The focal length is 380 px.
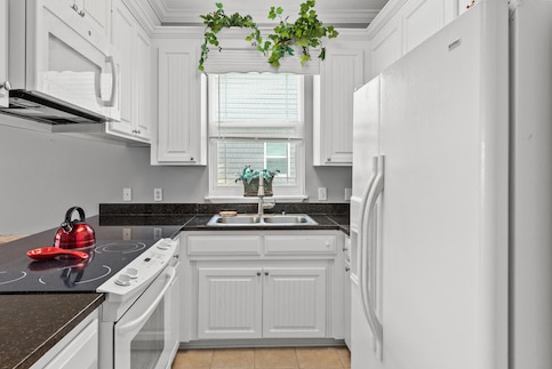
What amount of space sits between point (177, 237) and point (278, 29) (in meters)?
1.64

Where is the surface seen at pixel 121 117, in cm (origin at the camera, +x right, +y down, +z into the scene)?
(-90, -39, 218)

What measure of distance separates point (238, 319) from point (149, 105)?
5.38ft

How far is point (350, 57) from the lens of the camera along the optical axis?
116 inches

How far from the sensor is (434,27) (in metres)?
1.99

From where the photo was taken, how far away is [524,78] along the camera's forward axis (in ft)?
2.39

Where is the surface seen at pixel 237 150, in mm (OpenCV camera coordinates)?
(-337, -299, 3276)

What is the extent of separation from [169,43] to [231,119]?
0.79m

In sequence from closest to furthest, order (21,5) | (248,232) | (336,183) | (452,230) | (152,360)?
(452,230)
(21,5)
(152,360)
(248,232)
(336,183)

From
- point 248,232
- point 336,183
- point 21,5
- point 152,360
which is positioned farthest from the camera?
point 336,183

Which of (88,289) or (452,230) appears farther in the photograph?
(88,289)

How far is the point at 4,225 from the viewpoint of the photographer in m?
2.56

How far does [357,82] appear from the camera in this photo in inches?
116

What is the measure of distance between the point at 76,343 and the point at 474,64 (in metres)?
1.19

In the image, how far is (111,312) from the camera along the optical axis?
4.08 feet

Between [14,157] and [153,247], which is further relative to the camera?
[14,157]

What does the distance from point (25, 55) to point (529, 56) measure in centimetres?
139

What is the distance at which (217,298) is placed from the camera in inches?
103

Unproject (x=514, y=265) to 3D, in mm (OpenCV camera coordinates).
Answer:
(449, 151, 743)

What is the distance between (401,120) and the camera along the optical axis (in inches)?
43.3

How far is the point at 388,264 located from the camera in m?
1.19

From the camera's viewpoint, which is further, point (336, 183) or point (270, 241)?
point (336, 183)

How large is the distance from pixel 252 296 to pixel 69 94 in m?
1.74
